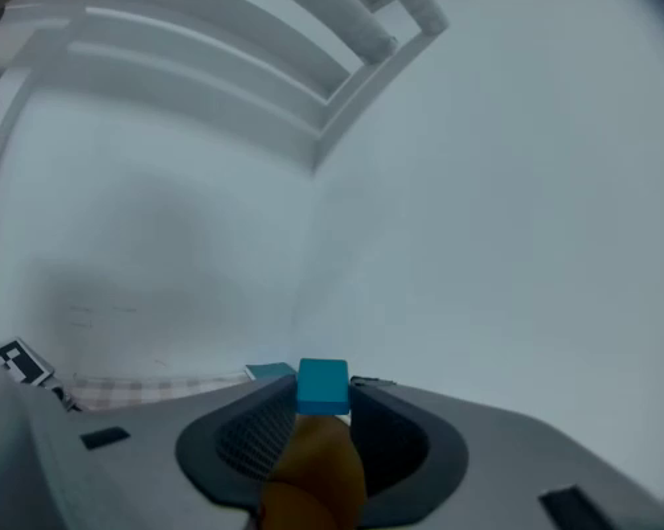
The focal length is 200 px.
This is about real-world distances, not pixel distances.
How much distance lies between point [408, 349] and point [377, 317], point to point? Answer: approx 9.4cm
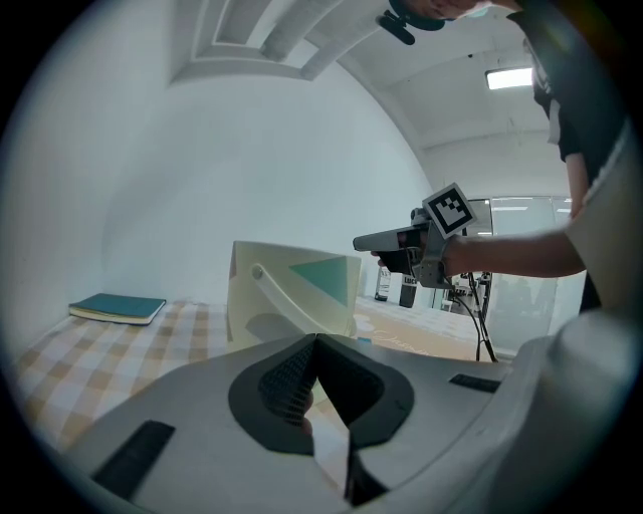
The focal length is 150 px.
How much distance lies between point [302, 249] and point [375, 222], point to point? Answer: approx 87.9cm
